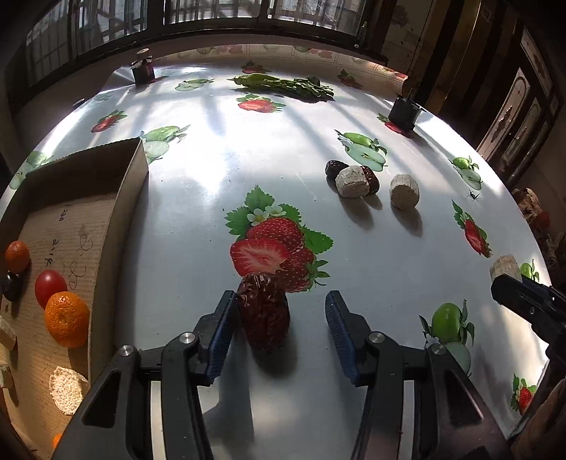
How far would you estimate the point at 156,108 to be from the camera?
0.869 feet

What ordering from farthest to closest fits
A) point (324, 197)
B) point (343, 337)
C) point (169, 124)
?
point (169, 124) → point (324, 197) → point (343, 337)

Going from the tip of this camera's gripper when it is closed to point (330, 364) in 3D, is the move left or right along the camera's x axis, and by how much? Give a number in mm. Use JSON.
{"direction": "right", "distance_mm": 29}

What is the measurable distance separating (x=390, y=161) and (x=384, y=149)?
0.091 feet

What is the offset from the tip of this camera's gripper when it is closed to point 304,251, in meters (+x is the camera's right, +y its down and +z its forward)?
(0.016, -0.026, 0.025)

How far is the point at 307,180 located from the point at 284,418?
19.0cm

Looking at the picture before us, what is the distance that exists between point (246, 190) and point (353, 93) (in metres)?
0.451

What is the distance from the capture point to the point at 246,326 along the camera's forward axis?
10.6 centimetres

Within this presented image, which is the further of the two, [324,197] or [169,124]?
[169,124]

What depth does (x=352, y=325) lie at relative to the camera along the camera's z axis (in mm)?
86

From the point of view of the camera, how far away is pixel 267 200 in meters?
0.177

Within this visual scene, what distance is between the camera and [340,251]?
16.0cm

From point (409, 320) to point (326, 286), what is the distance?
7.2 cm

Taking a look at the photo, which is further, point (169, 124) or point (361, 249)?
point (169, 124)

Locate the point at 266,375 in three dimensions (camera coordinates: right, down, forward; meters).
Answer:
(-0.009, 0.077, 0.105)

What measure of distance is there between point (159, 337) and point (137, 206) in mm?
113

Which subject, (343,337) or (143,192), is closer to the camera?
(343,337)

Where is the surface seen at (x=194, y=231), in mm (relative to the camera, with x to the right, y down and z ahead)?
(-65, -5, 151)

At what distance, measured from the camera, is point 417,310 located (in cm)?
13.9

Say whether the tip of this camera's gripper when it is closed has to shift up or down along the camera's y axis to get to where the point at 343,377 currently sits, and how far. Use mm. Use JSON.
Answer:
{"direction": "down", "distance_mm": 49}

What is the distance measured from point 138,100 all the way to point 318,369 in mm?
496

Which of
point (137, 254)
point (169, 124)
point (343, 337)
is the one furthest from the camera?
point (169, 124)

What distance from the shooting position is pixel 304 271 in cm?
14.6

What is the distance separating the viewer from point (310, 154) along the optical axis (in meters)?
0.225

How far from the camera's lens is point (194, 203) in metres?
0.165

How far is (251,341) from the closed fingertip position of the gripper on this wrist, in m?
0.036

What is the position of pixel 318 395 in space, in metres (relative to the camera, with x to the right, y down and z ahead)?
(0.021, 0.091, 0.101)
